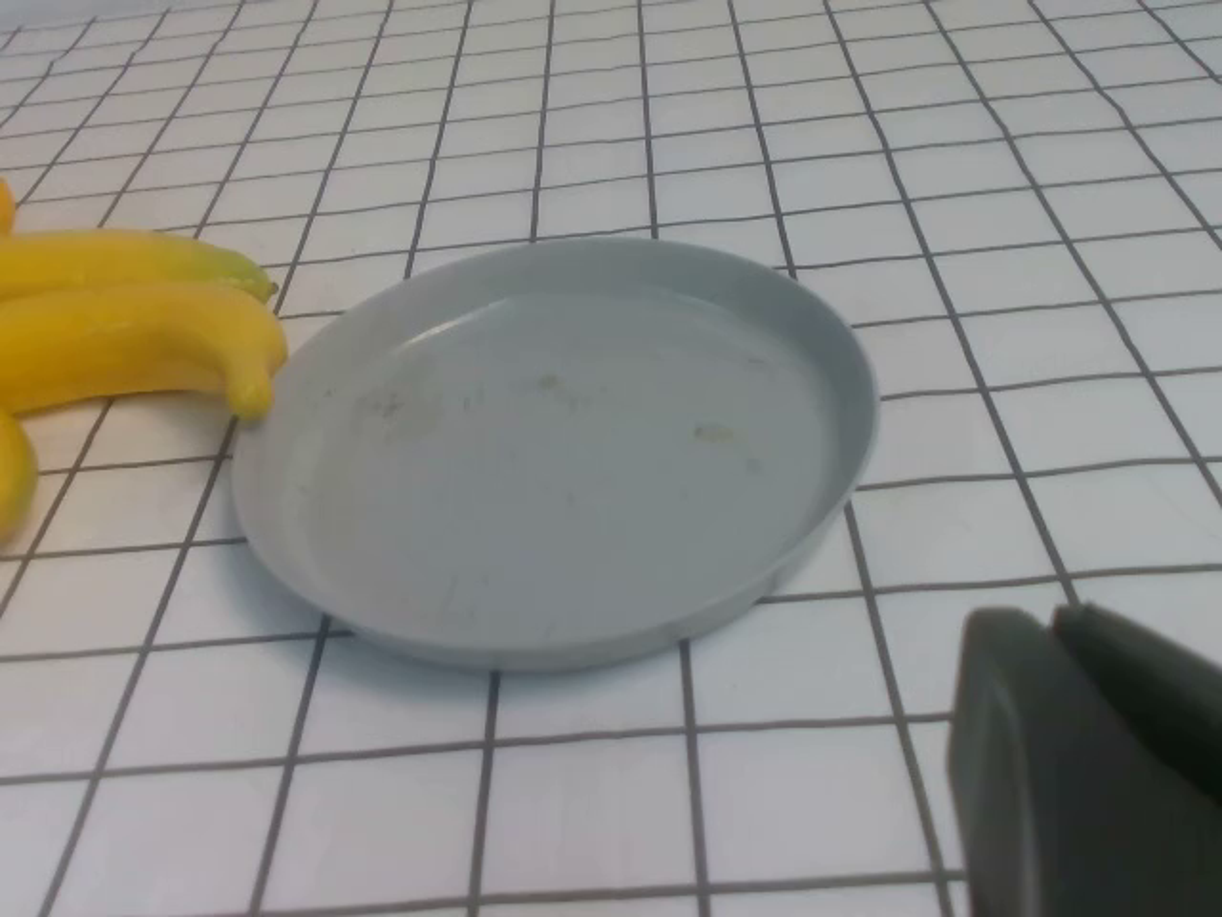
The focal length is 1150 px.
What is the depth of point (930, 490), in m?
0.328
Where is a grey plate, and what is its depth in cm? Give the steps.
Location: (556, 449)
Endpoints: (236, 499), (877, 413)
Size in pixels = √((877 - 236)² + (499 - 413)²) = 647 px
Actual size ≈ 18.6 cm
Distance from the camera = focal length × actual size / size in pixels = 1150 × 18.6 / 647 = 33.1 cm
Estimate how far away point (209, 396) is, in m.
0.407
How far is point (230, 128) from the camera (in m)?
0.588
